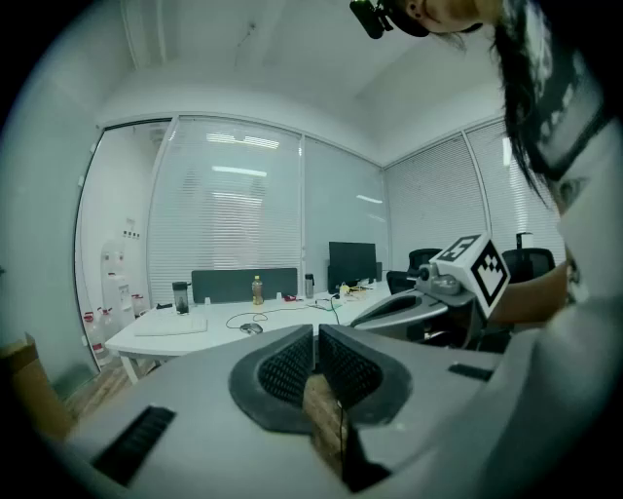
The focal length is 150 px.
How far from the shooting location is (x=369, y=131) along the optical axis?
194.0 cm

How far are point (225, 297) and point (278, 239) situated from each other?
62.4 centimetres

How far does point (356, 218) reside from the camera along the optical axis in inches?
64.22

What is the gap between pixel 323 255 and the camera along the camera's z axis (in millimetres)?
1399

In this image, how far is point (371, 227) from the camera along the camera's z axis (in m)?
1.736

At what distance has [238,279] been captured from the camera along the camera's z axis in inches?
39.94

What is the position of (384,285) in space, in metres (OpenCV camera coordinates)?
(0.812, 0.418, 1.562)

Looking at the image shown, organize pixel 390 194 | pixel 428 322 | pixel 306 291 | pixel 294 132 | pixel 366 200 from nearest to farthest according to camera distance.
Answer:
pixel 428 322 < pixel 306 291 < pixel 294 132 < pixel 366 200 < pixel 390 194

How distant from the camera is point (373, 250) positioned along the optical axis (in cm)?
153.6

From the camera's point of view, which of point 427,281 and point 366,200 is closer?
point 427,281

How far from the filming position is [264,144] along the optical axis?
1.193 metres

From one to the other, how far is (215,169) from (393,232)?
215.8 cm

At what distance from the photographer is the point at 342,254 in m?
1.313

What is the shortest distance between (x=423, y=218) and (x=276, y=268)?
171.9 centimetres

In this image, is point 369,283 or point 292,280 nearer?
point 292,280

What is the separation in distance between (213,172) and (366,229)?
1.664 meters

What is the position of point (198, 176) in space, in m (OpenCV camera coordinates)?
(-0.921, -0.576, 0.931)

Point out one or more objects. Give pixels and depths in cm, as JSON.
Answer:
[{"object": "mouse", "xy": [252, 329], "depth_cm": 60.5}]
